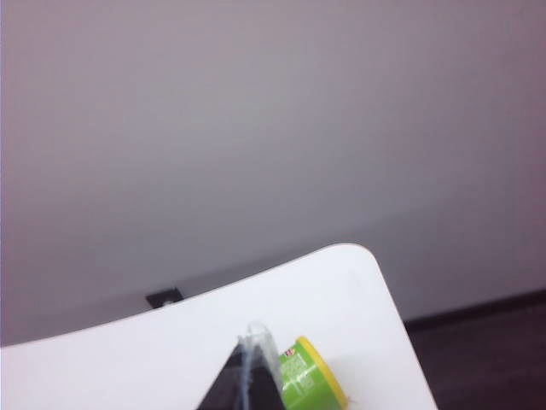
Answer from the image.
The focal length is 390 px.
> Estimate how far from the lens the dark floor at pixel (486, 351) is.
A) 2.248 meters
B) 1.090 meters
B
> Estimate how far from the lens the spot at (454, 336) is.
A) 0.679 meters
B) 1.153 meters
B
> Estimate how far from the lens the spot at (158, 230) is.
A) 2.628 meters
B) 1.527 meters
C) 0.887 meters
C
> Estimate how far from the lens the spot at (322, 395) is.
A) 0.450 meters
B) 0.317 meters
B
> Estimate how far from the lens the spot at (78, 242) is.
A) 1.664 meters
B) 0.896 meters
B
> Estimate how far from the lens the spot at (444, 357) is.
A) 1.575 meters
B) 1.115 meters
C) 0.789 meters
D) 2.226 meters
B
